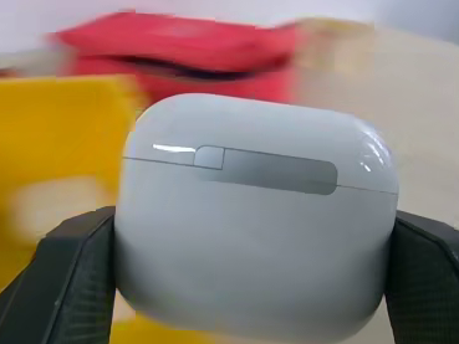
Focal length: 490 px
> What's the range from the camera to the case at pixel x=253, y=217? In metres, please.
Somewhere near 0.086 m.
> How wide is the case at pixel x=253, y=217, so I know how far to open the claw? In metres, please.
0.049 m or so.
